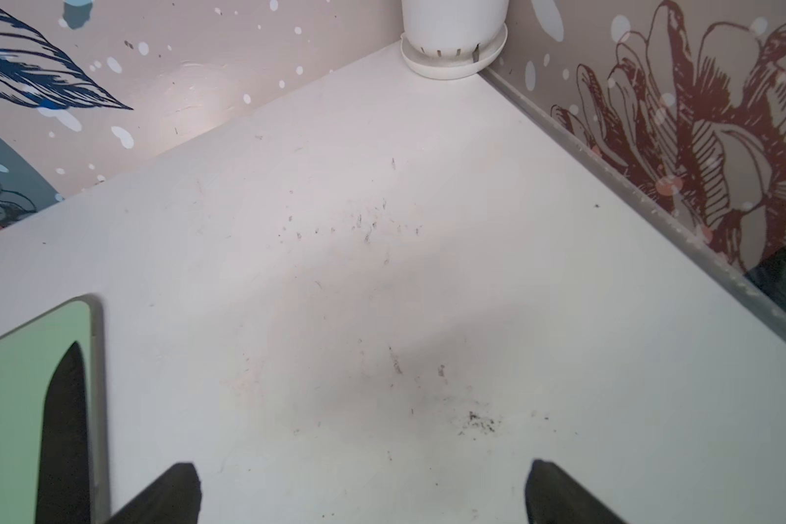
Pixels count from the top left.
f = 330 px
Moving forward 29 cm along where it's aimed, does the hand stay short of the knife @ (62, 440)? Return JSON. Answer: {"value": false}
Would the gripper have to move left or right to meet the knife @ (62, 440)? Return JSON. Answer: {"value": "left"}
